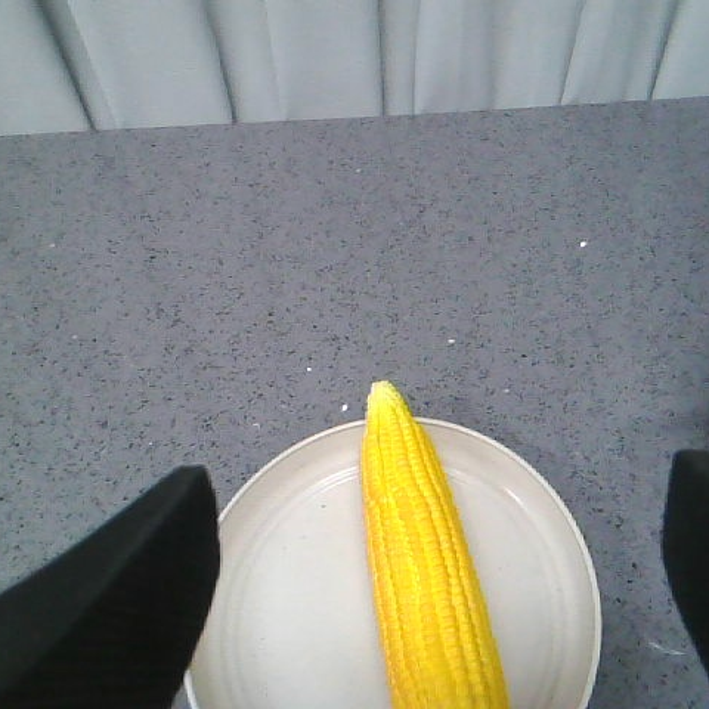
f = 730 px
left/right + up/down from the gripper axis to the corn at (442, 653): Right: 0.3cm / down: 17.1cm
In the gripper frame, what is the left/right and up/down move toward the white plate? Left: 6.9cm / down: 19.9cm
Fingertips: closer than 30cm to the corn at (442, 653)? Yes
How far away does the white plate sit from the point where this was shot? 35.6cm
